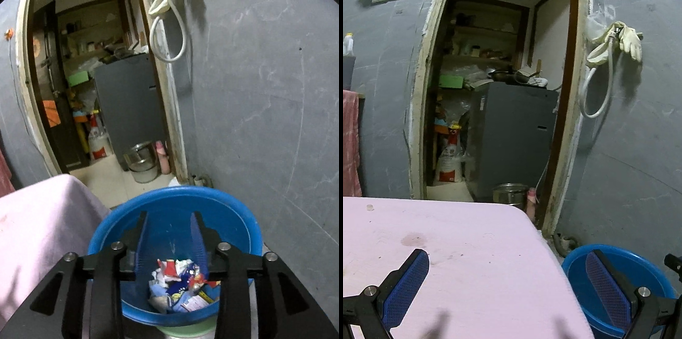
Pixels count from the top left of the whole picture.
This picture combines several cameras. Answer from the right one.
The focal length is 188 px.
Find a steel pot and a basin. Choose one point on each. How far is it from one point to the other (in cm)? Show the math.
Steel pot: pixel (509, 193), depth ~ 104.6 cm
Basin: pixel (651, 275), depth ~ 31.3 cm
Difference in the image plane ~ 38.4 cm
Depth difference = 104.6 - 31.3 = 73.3 cm
Distance = sqrt(difference in the image plane**2 + depth difference**2) = sqrt(38.4**2 + 73.3**2) = 82.7 cm
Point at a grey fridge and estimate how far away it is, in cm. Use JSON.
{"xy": [514, 138], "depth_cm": 114.5}
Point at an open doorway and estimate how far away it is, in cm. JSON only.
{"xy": [492, 113], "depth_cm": 103.2}
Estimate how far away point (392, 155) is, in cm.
63.5
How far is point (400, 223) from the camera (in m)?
0.265
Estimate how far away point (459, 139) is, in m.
1.608
